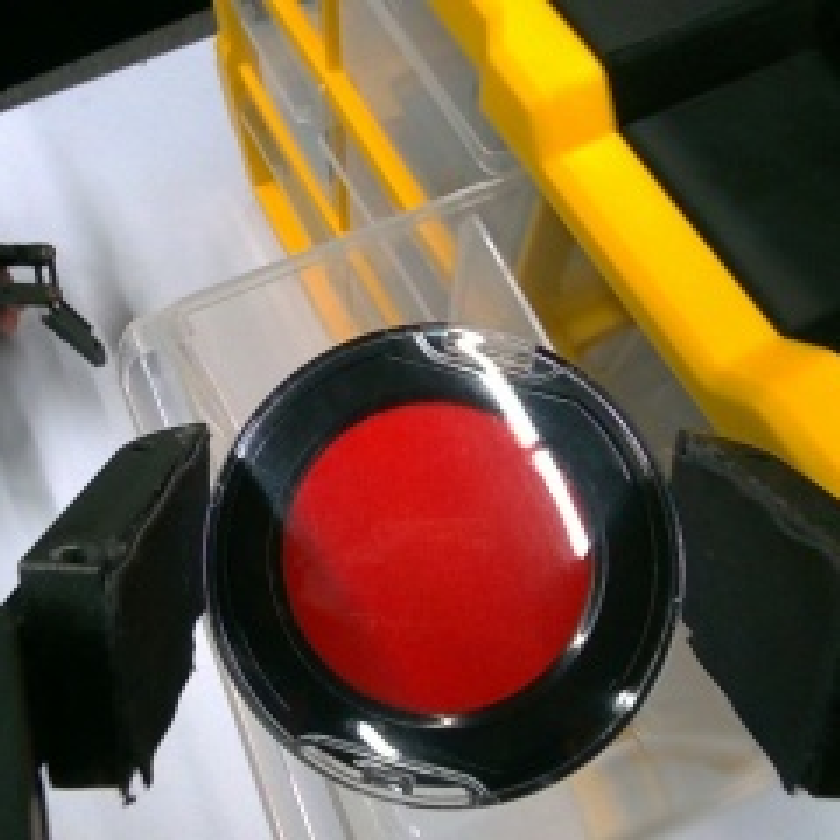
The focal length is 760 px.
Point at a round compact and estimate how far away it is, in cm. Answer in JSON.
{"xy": [442, 554], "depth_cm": 8.1}
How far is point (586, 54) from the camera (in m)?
0.160
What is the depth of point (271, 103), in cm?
38.2
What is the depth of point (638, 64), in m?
0.160
